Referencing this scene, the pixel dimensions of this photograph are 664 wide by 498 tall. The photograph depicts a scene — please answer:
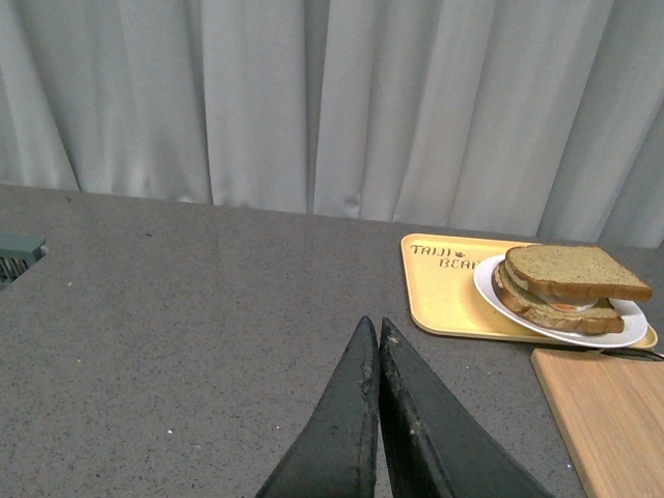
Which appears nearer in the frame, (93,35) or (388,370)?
(388,370)

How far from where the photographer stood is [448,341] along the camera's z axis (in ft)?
1.63

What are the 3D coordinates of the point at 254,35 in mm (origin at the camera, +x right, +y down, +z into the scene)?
(-110, -316, 592)

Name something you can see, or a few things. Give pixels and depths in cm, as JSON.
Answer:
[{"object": "plate", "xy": [629, 332], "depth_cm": 48.2}]

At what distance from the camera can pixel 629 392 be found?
0.44 m

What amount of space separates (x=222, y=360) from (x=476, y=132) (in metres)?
0.50

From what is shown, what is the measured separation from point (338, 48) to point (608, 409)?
552 mm

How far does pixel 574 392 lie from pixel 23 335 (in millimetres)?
607

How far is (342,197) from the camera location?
72.7 cm

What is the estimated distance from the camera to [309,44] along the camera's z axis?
2.000ft

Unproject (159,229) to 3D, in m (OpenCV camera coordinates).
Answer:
(-0.284, -0.042, 0.681)

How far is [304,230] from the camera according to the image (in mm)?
706

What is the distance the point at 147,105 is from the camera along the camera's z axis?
658mm

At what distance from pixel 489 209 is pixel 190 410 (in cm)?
56.7

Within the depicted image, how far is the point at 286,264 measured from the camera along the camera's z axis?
61.7 centimetres

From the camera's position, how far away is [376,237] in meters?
0.70

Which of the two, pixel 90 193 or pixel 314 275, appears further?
pixel 90 193

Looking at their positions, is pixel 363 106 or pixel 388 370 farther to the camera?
pixel 363 106
